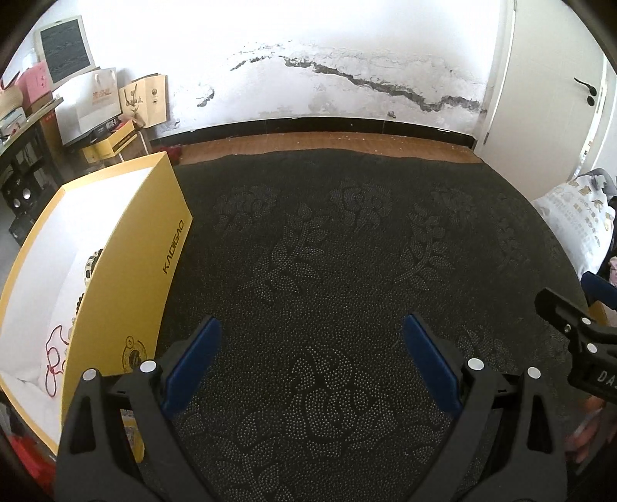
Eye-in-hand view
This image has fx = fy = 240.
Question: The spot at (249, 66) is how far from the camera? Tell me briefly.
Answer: Its depth is about 105.2cm.

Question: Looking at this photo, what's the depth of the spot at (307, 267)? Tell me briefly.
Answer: Around 25.0cm.

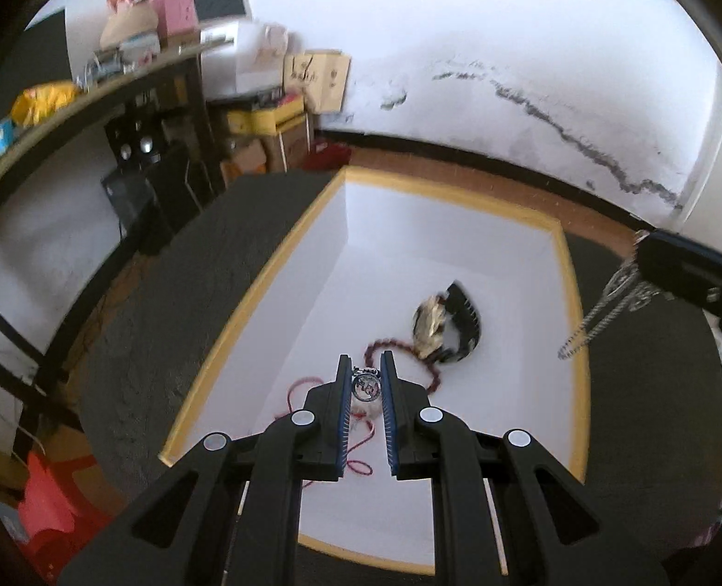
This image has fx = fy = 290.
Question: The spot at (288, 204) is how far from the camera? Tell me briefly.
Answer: Its depth is about 42.7cm.

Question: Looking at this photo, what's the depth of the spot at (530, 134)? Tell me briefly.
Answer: Around 112.3cm.

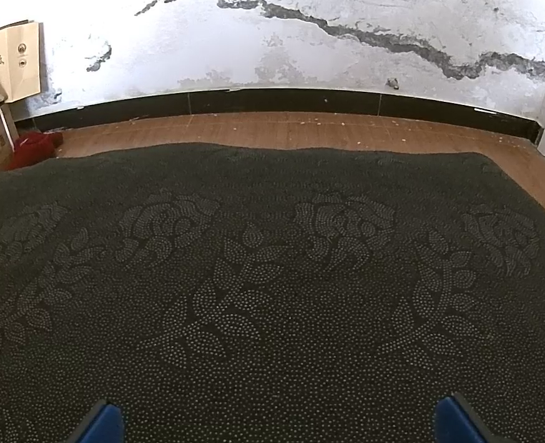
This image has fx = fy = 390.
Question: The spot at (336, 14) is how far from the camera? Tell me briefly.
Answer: Its depth is about 131.1cm.

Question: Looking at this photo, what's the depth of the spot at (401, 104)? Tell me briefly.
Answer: Around 150.9cm.

